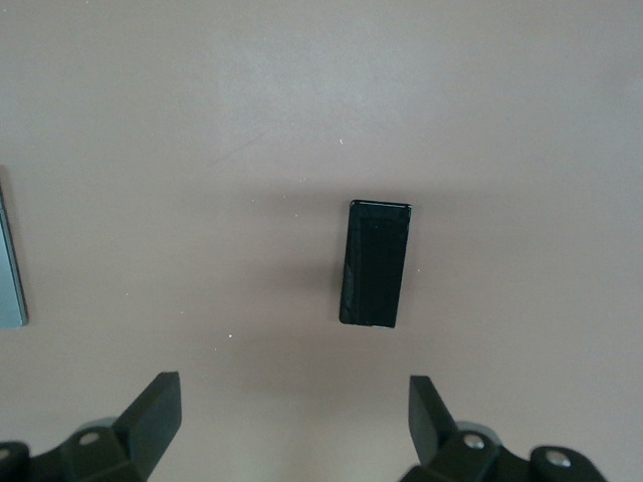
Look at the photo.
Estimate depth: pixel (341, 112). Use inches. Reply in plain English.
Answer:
Relative to the camera, pixel (341, 112) sits at a depth of 17.2 inches.
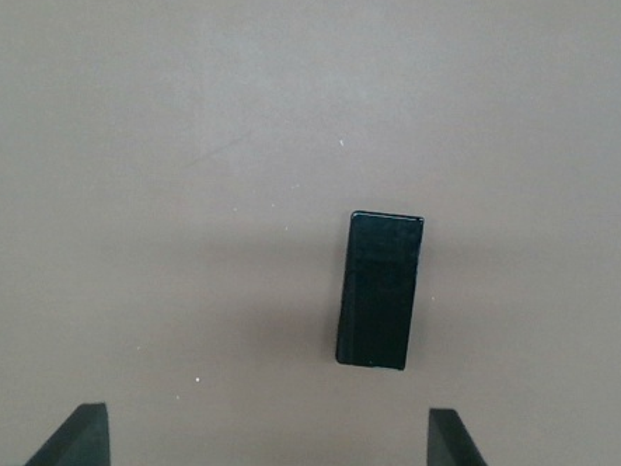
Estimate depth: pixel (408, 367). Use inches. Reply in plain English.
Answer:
Relative to the camera, pixel (408, 367) sits at a depth of 22.3 inches.
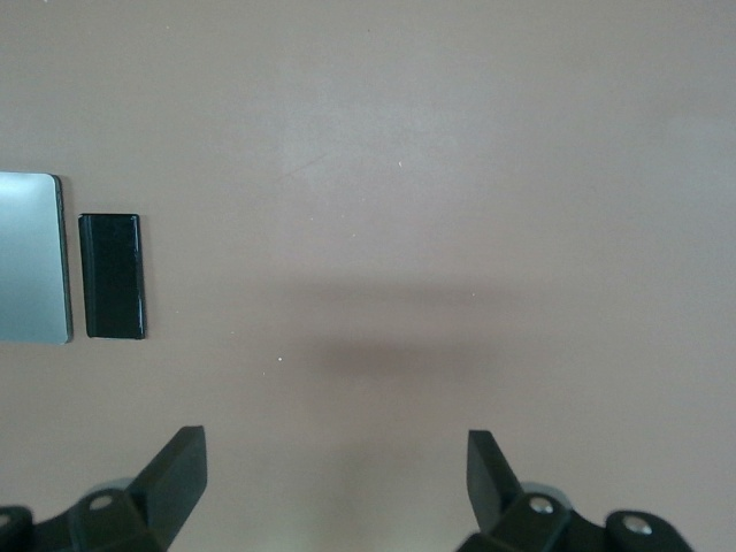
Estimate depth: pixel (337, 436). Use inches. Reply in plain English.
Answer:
Relative to the camera, pixel (337, 436) sits at a depth of 23.1 inches.
